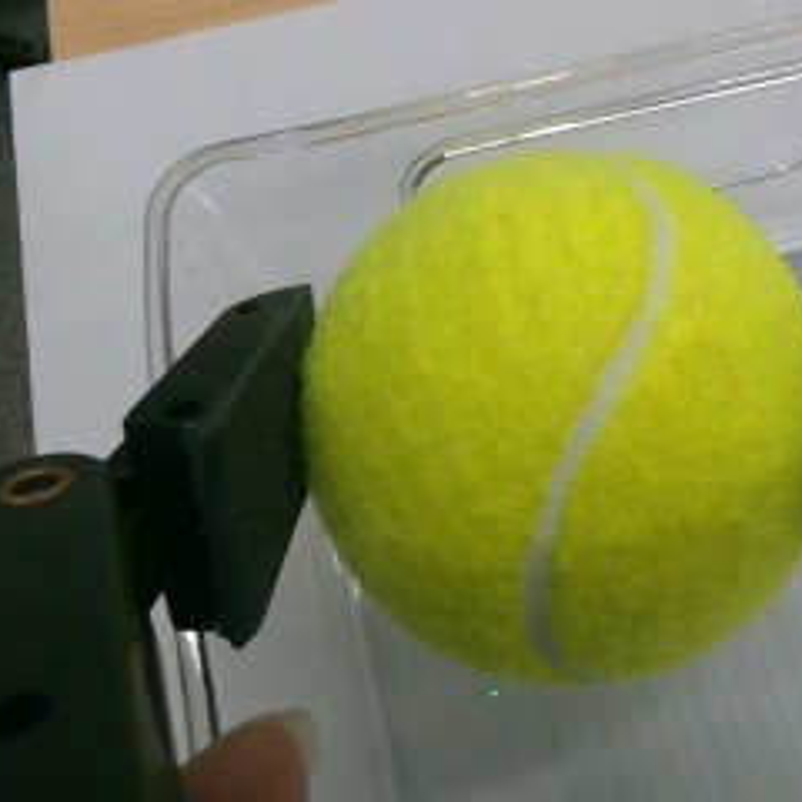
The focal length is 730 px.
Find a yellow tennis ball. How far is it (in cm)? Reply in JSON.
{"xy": [573, 436], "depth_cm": 7.6}
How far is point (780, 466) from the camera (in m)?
0.08
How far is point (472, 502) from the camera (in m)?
0.08
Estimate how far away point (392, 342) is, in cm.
8.4
